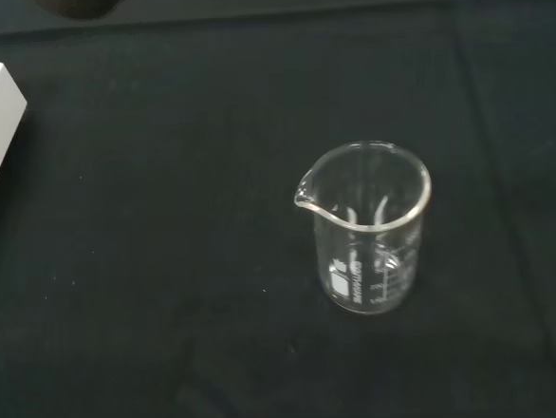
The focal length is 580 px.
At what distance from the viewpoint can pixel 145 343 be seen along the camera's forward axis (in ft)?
1.247

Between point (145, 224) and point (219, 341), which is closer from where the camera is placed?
point (219, 341)

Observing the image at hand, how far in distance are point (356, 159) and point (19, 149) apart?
31.7 centimetres

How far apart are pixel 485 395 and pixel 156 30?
1.516ft

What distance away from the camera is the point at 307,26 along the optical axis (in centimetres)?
57.9

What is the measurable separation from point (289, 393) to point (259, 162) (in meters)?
0.194

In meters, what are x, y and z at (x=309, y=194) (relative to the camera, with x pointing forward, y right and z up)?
(0.339, 0.019, 0.009)

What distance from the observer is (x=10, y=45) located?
24.09 inches

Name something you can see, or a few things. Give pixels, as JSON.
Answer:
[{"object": "beaker", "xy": [371, 230]}]

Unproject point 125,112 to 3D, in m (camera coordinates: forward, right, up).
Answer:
(0.527, -0.138, 0.087)

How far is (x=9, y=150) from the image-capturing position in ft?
1.676

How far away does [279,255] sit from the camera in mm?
413

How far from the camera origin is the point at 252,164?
0.471 meters

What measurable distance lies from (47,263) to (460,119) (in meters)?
0.342

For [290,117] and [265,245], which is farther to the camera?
[290,117]

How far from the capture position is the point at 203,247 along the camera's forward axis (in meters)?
0.424

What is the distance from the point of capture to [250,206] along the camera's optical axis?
0.444 meters

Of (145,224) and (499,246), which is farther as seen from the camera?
(145,224)
